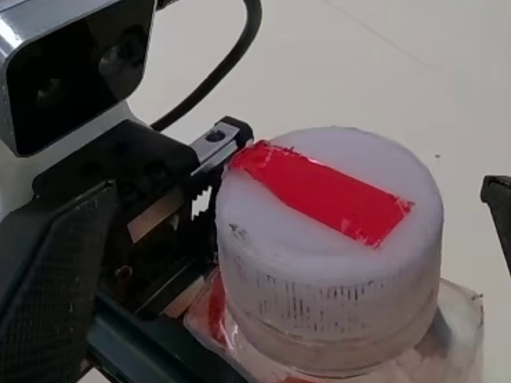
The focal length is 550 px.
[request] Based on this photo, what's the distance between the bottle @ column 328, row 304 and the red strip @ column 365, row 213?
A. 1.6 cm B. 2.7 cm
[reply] A
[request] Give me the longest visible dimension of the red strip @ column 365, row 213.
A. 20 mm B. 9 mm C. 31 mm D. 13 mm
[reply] C
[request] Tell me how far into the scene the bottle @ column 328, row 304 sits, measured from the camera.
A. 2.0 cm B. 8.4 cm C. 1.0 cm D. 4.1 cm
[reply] B
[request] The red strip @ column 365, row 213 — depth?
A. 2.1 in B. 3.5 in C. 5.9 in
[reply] B
